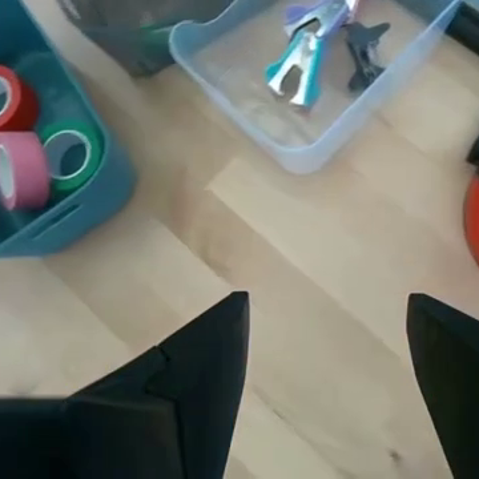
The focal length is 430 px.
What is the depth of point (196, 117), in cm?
38.3
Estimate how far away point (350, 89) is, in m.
0.37
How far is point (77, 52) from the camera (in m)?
0.41
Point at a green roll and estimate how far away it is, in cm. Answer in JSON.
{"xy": [71, 137], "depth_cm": 36.9}
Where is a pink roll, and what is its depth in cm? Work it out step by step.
Location: (20, 165)
Edge pixels: (16, 131), (25, 208)
Size in pixels = √((25 − 16)² + (208 − 131)²) = 78 px
Actual size ≈ 6.0 cm
Distance = focal length × actual size / size in pixels = 430 × 6.0 / 78 = 33.1 cm
